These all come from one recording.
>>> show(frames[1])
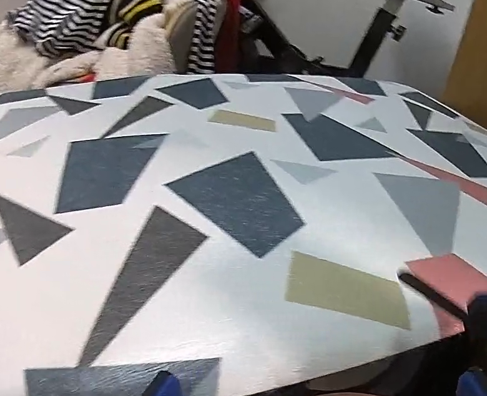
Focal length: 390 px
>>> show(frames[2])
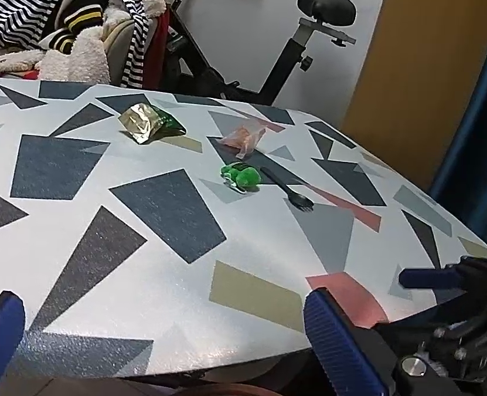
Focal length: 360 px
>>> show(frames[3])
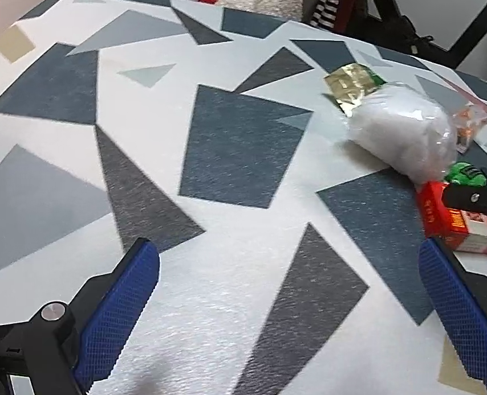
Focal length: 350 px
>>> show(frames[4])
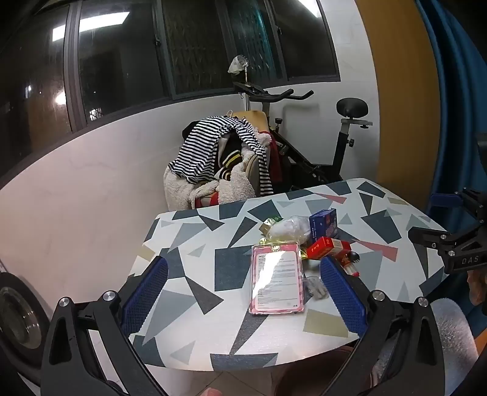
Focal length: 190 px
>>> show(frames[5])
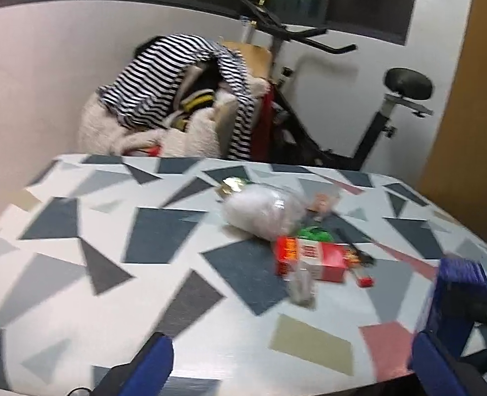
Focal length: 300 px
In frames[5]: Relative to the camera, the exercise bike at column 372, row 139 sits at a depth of 43.9 inches.
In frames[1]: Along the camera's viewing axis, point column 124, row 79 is 24.8 inches out.
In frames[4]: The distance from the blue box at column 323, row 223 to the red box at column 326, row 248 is 2.6 inches.
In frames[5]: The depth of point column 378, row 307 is 12.6 inches.
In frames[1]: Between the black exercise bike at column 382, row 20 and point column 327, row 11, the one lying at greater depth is point column 327, row 11.
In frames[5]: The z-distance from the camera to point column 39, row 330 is 9.5 inches.
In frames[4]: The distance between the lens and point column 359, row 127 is 41.7 inches.
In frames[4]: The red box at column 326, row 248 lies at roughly 13.2 inches from the camera.
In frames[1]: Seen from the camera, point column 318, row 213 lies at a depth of 12.7 inches.
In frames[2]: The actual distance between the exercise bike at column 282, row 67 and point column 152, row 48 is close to 17.4 inches.
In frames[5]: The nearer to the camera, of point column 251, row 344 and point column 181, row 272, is point column 251, row 344.
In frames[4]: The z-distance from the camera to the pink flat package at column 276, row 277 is 13.9 inches.
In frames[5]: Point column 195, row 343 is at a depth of 10.2 inches.
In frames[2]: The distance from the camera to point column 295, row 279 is 13.0 inches.
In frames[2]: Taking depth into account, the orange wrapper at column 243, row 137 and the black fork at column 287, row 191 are 4.6 inches apart.
